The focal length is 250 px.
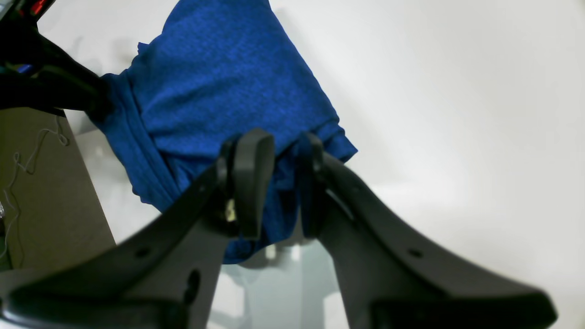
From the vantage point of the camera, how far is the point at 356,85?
0.637 feet

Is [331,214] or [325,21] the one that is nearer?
[331,214]

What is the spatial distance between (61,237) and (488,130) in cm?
174.4

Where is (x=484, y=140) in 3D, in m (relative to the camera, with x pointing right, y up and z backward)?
(0.129, 0.017, -0.168)

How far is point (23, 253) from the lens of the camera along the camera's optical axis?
1.332m

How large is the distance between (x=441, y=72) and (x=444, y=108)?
27 millimetres

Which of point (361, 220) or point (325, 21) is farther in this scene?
point (325, 21)

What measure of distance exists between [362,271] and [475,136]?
0.154m

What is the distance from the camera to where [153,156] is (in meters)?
0.182

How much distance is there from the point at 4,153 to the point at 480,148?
224.1 centimetres

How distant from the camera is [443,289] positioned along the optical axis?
44mm

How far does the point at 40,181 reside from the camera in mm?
1343

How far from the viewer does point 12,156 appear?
1429mm

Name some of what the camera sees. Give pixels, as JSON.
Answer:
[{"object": "T-shirt", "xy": [219, 77]}]

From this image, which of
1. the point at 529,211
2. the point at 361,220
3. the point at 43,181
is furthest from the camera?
the point at 43,181

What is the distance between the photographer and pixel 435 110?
17.8 centimetres

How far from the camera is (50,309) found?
1.47 inches

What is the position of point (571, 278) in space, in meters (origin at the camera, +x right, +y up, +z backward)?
(0.168, -0.068, -0.147)
